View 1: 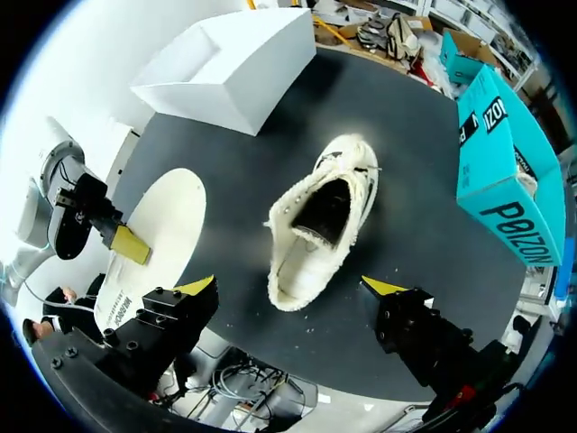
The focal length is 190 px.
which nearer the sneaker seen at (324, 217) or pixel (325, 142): The sneaker seen at (324, 217)
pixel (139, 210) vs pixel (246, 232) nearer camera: Pixel (139, 210)
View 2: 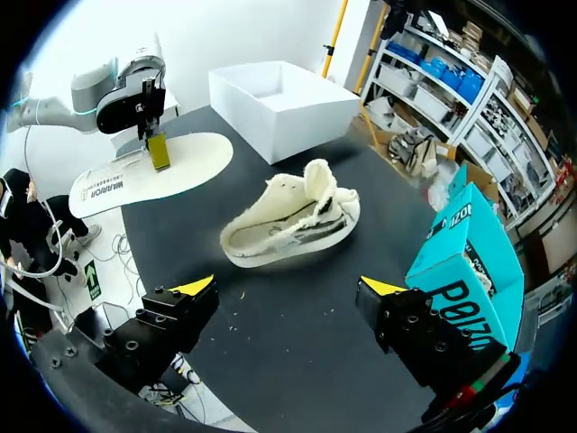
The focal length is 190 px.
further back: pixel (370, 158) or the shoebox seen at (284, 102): The shoebox seen at (284, 102)
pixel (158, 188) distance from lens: 178 millimetres
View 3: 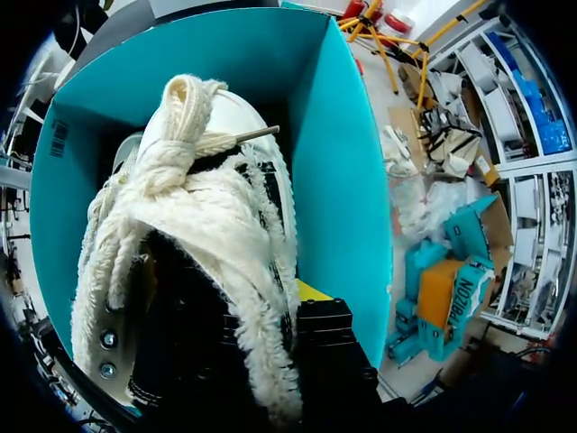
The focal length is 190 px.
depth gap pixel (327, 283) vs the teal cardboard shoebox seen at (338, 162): 25 millimetres
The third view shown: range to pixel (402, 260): 1110 millimetres
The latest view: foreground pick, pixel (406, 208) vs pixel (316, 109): Pixel (316, 109)
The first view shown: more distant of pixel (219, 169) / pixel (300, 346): Pixel (219, 169)
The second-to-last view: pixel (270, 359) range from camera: 228 millimetres
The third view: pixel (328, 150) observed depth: 139 millimetres
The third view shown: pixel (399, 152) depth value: 1081 millimetres
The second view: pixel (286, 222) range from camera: 338 millimetres
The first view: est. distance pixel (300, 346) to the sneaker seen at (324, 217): 213 millimetres
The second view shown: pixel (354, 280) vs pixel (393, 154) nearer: Pixel (354, 280)
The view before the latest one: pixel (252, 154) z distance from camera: 442 millimetres
